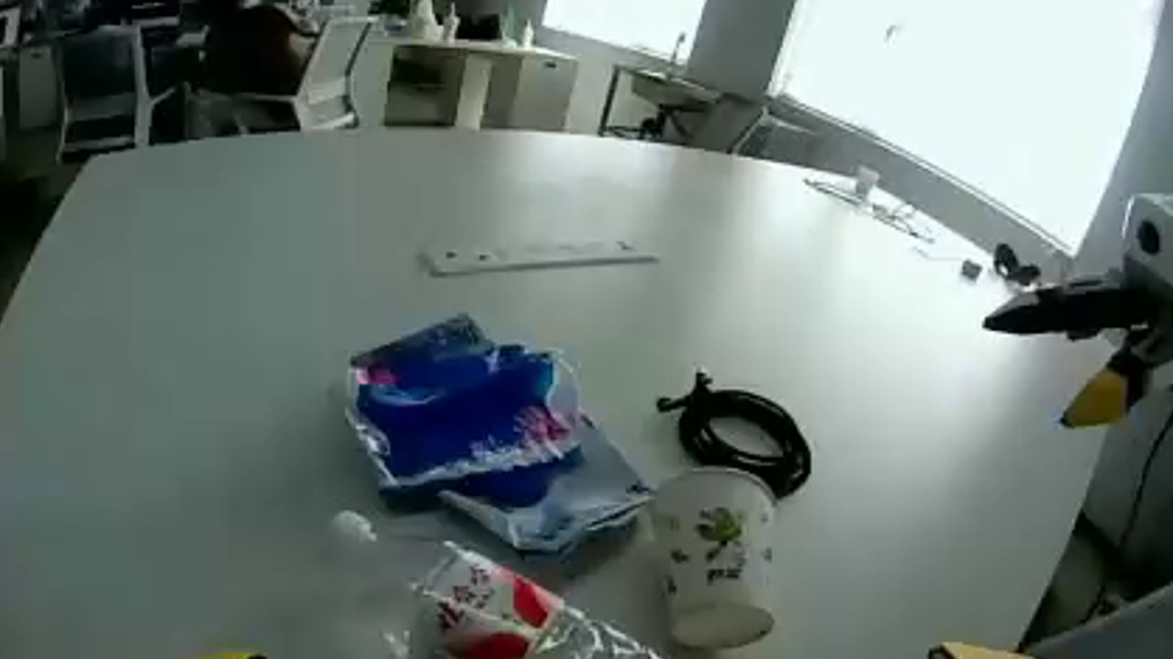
Pulled directly away from the camera, would the white power strip at (601, 250) lead the way ahead of the paper cup at (714, 511)? Yes
Judging sizes from this photo as if everything were the same distance away, would you underestimate or overestimate the size of the white power strip at (601, 250) relative to the paper cup at (714, 511)? Underestimate
